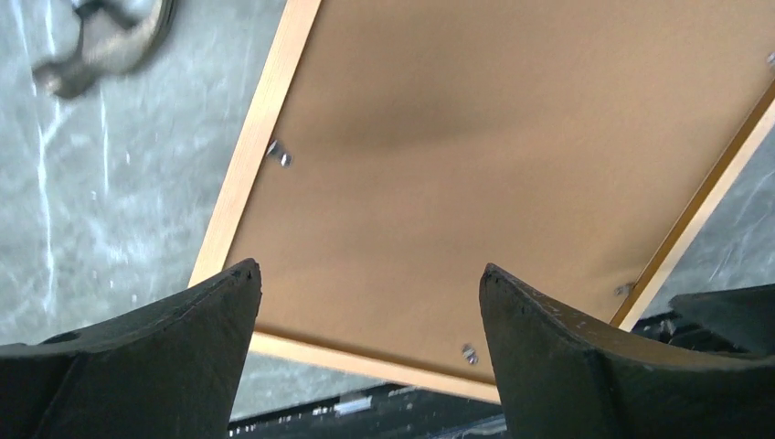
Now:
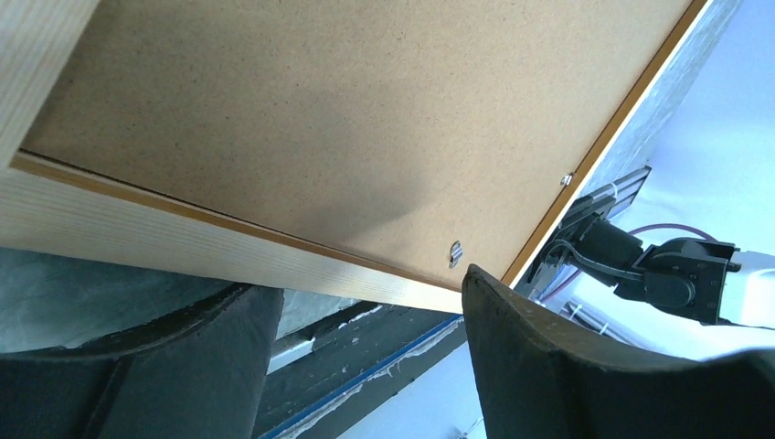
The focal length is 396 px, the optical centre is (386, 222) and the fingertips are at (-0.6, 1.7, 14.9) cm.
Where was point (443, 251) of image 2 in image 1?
[455, 350]
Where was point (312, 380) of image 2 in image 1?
[380, 427]
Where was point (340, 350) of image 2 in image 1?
[397, 411]
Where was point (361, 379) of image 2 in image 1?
[427, 437]
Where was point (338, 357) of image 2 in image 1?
[397, 415]
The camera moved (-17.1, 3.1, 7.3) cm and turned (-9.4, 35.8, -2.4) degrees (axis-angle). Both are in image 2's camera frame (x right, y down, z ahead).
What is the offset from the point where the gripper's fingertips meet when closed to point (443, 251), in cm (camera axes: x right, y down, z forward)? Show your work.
Match in image 1: (455, 350)
Lens distortion: small
Without the rotation = (455, 350) rotated by (9.4, -35.8, 2.4) degrees = (191, 285)
Shift in x = 191 − 443 = -252 px
Pixels from centre = 191 − 386 = -195 px
Depth = (focal length × move right − pixels from centre × move ahead) ÷ shift = (396 × (-17.1) − (-195) × 7.3) ÷ (-252) = (-6771.6 − (-1423.5)) ÷ (-252) = -5348.1 ÷ (-252) = 21.2 cm
Right of the camera = (x − centre x) × depth ÷ focal length = (443 − 386) × 21.2 ÷ 396 = 3.1 cm
Down from the camera = (y − centre y) × depth ÷ focal length = (251 − 222) × 21.2 ÷ 396 = 1.6 cm
Offset = (right, down, depth) − fingertips = (3.1, 1.6, 21.2) − (-0.6, 1.7, 14.9) = (3.7, -0.1, 6.3) cm
Is that point where the fingertips would close? no
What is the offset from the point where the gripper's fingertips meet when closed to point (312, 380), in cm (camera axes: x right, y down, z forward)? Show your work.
Match in image 1: (380, 427)
Lens distortion: small
Without the rotation = (380, 427) rotated by (9.4, -35.8, 2.4) degrees = (94, 381)
Shift in x = 94 − 312 = -218 px
Pixels from centre = 94 − 386 = -292 px
Depth = (focal length × move right − pixels from centre × move ahead) ÷ shift = (396 × (-17.1) − (-292) × 7.3) ÷ (-218) = (-6771.6 − (-2131.6)) ÷ (-218) = -4640 ÷ (-218) = 21.3 cm
Right of the camera = (x − centre x) × depth ÷ focal length = (312 − 386) × 21.3 ÷ 396 = -4.0 cm
Down from the camera = (y − centre y) × depth ÷ focal length = (380 − 222) × 21.3 ÷ 396 = 8.5 cm
Offset = (right, down, depth) − fingertips = (-4.0, 8.5, 21.3) − (-0.6, 1.7, 14.9) = (-3.4, 6.8, 6.4) cm
Is that point where the fingertips would close? no
